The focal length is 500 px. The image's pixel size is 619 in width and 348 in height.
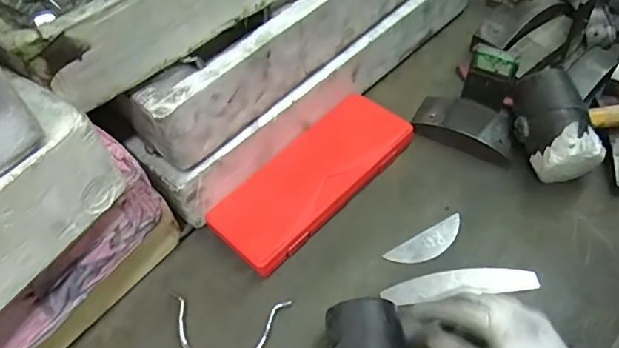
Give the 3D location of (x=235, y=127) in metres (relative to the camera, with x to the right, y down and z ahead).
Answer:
(-0.076, -0.048, 0.517)

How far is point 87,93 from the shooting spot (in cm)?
40.9

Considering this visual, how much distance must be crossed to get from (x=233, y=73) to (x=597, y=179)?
1.365 feet

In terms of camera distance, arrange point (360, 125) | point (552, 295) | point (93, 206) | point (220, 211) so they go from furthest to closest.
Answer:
point (360, 125)
point (220, 211)
point (552, 295)
point (93, 206)

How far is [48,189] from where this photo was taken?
33.1cm

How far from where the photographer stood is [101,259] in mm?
428

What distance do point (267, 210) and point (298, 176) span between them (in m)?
0.055

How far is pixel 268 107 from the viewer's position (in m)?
0.540

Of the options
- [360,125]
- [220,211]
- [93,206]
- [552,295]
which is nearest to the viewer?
[93,206]

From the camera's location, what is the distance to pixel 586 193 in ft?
1.849

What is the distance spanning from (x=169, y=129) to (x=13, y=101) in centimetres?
17.1

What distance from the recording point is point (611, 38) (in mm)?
717

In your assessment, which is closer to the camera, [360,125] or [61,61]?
[61,61]

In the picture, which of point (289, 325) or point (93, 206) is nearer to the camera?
point (93, 206)

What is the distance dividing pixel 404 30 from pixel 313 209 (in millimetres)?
278

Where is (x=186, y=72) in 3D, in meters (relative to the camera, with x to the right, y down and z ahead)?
(-0.116, -0.095, 0.473)

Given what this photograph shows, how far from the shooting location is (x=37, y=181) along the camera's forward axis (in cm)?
32.1

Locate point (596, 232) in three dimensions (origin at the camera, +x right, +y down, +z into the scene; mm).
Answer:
(310, 64, 542)

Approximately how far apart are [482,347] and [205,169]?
30.4 cm

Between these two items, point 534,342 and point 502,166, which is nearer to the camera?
point 534,342

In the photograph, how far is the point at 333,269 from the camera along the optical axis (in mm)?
538

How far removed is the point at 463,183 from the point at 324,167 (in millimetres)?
163

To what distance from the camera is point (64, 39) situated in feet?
1.208
